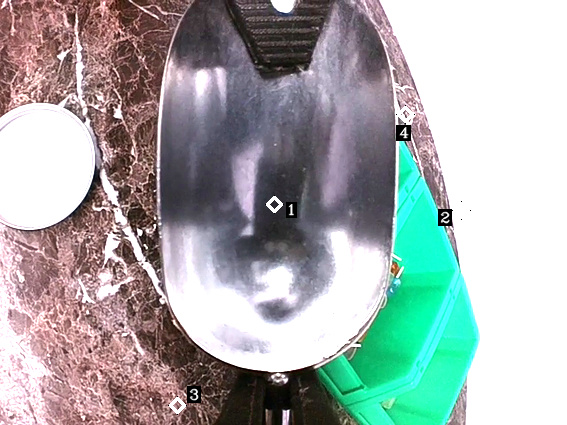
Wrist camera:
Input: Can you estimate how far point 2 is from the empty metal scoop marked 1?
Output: 51.5cm.
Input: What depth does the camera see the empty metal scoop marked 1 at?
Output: 8.6cm.
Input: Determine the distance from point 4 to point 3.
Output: 47.1cm.
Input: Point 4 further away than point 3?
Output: Yes.
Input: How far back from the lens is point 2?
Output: 47.6cm.
